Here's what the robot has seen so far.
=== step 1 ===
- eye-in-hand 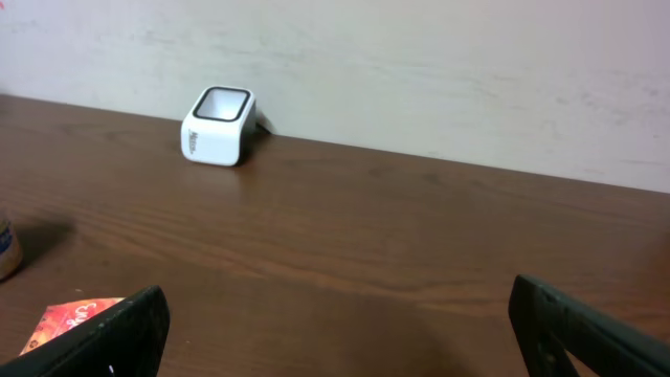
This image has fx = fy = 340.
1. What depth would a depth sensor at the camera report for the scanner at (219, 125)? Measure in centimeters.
~48 centimeters
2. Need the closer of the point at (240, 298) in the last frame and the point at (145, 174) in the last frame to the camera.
the point at (240, 298) in the last frame
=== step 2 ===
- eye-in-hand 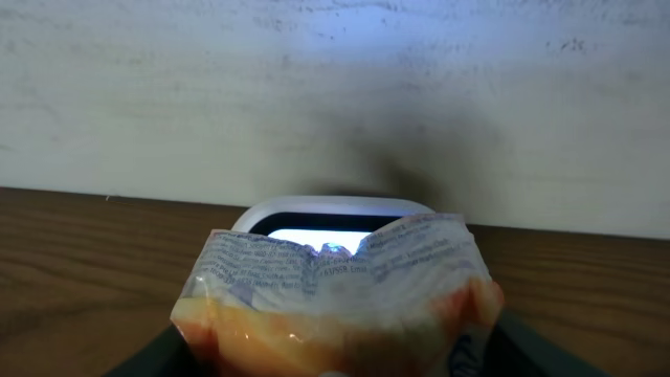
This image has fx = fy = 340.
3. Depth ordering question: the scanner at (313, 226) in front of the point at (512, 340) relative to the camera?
no
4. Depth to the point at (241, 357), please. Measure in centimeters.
~6 centimeters
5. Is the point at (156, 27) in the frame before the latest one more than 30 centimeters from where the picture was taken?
yes
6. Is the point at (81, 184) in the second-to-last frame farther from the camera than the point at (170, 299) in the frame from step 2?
yes
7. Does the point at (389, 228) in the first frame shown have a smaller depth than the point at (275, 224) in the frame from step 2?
no
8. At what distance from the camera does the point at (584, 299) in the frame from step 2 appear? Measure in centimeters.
~19 centimeters
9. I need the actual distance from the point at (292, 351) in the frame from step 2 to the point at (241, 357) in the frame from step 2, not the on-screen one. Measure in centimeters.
~1 centimeter
